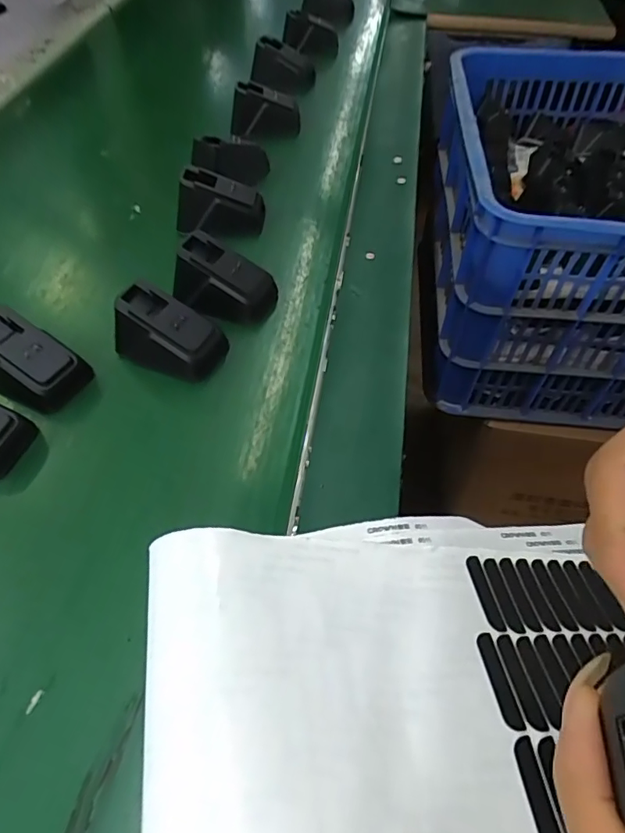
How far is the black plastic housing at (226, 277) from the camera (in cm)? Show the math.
Opposite edges: (177, 251), (274, 309)
Actual span: about 7.8 cm
Span in pixels = sqrt((274 - 177)^2 + (309 - 251)^2) = 113 px
Focal length: about 520 px
Distance = focal length * actual span / span in pixels = 520 * 7.8 / 113 = 35.9 cm
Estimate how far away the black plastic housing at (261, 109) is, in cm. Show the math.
Opposite edges: (232, 109), (299, 109)
Actual span: about 6.6 cm
Span in pixels = 299 - 232 = 67 px
Distance = focal length * actual span / span in pixels = 520 * 6.6 / 67 = 51.2 cm
